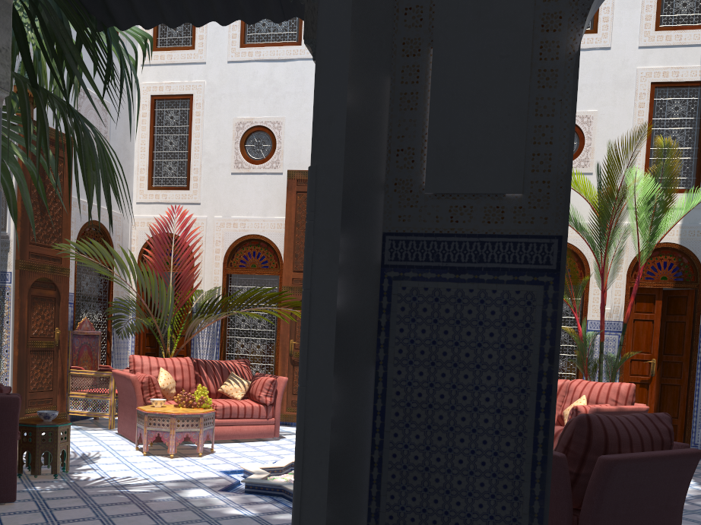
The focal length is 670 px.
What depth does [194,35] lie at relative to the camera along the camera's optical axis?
23.9ft

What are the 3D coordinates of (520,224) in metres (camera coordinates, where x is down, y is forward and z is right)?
(-0.10, 1.79, 0.45)

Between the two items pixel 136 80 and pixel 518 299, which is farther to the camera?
pixel 136 80

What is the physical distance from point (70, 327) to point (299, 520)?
5.20m

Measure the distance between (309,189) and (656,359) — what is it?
529 cm

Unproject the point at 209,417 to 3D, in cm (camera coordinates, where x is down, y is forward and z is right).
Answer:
(113, 481, -104)

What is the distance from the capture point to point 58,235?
230 inches

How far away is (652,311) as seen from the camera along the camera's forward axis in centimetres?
601

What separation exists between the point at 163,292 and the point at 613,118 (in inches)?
169

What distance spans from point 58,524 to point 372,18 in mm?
2447

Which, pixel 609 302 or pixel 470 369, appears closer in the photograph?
pixel 470 369

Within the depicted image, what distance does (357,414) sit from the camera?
5.99 ft

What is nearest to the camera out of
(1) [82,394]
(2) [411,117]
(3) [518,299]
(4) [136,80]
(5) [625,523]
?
(3) [518,299]

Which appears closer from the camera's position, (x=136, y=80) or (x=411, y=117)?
(x=411, y=117)

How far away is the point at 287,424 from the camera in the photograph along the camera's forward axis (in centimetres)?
657

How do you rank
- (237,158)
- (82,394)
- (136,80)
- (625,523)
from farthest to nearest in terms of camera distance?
(237,158)
(82,394)
(136,80)
(625,523)

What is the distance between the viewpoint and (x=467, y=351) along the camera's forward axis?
1772 millimetres

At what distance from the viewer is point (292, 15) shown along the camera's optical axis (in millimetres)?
2795

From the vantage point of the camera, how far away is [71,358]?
5957 mm

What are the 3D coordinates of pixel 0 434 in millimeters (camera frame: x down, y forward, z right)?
(816, 3114, -1679)

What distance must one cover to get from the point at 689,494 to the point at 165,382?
3.93 metres

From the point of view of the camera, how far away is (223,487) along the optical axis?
12.2 feet

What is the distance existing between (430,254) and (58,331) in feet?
15.7
